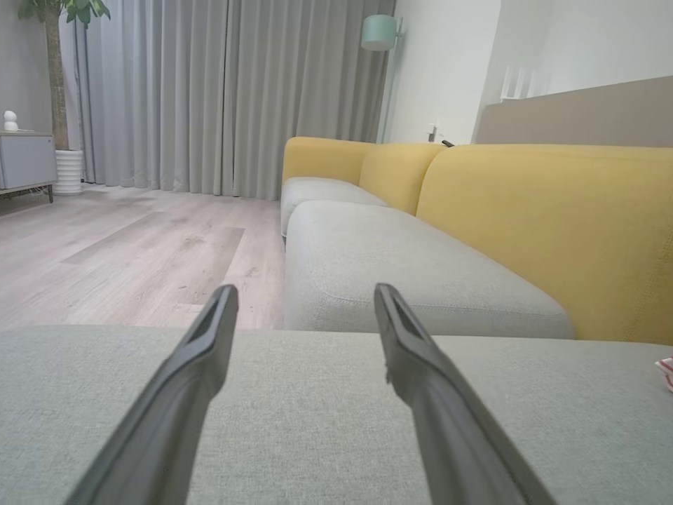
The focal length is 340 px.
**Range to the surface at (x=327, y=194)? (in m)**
1.868

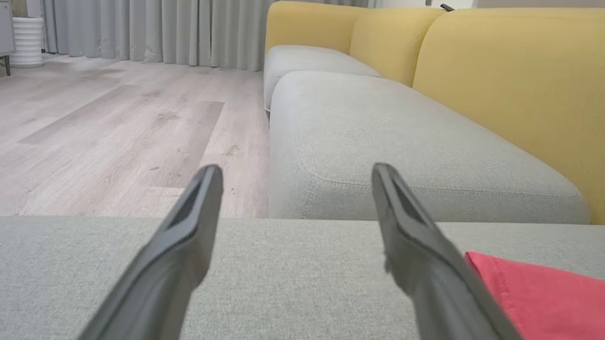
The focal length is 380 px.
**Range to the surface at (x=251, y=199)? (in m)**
1.209

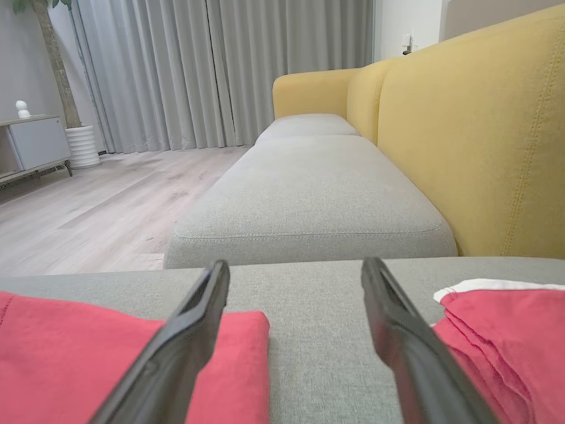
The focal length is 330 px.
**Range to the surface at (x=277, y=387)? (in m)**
0.217

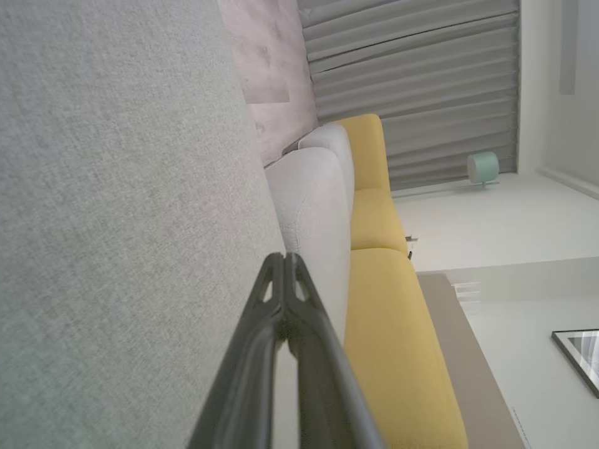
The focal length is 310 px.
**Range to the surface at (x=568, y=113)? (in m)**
2.897

